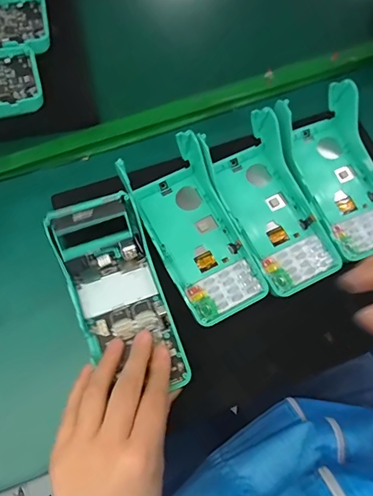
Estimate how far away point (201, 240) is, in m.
0.336
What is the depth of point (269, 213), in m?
0.342
